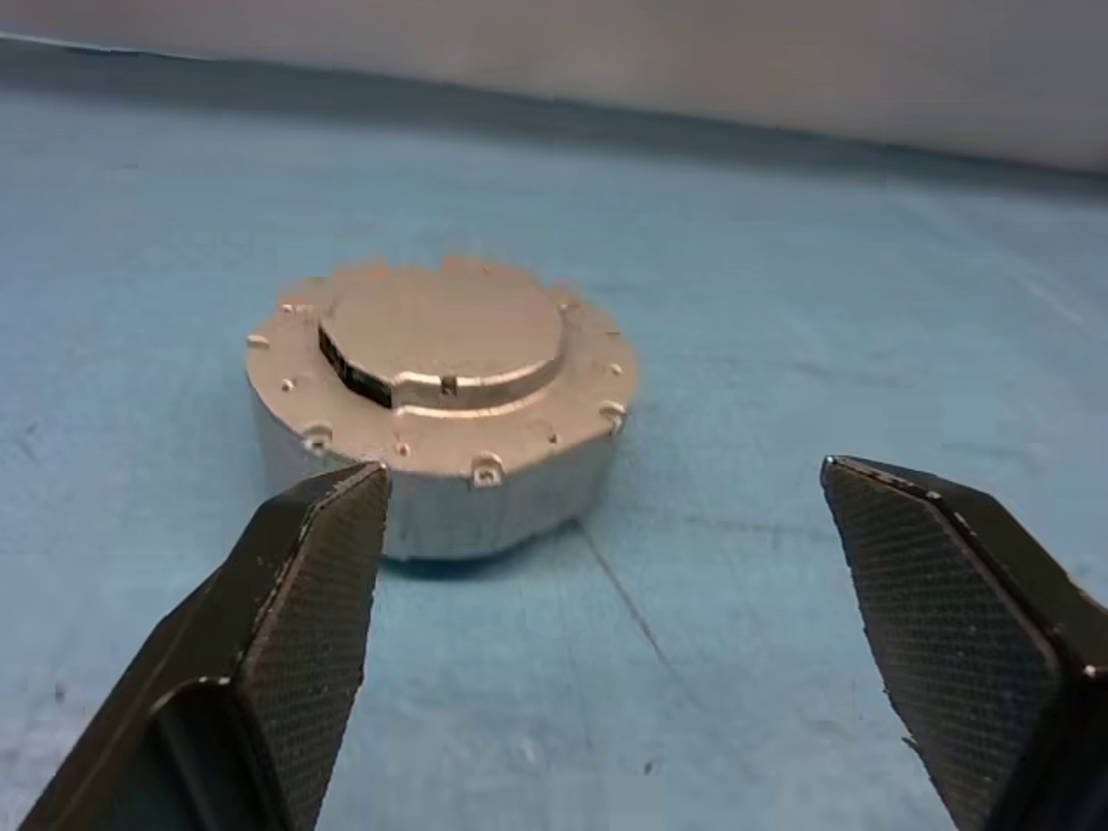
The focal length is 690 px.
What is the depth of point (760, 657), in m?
0.188
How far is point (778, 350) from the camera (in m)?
0.300
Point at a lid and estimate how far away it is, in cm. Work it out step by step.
Location: (444, 333)
Edges: (259, 420), (631, 398)
Size in pixels = sqrt((631 - 259)^2 + (420 - 398)^2) = 373 px
Real size: about 9.8 cm
Distance from the camera = focal length * real size / size in pixels = 690 * 9.8 / 373 = 18.1 cm
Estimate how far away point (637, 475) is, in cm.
23.1
